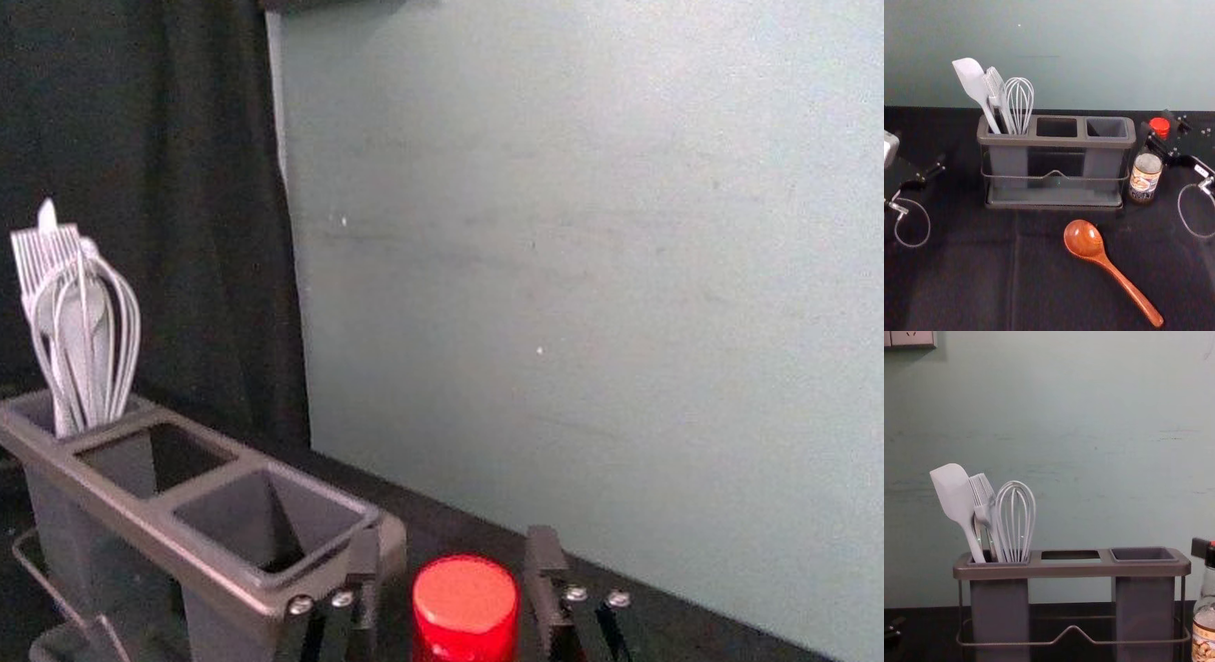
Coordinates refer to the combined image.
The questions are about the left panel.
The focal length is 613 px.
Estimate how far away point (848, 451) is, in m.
0.58
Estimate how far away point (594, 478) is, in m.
0.75
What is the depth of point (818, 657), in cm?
35.4
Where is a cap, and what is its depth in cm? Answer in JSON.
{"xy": [464, 614], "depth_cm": 15.8}
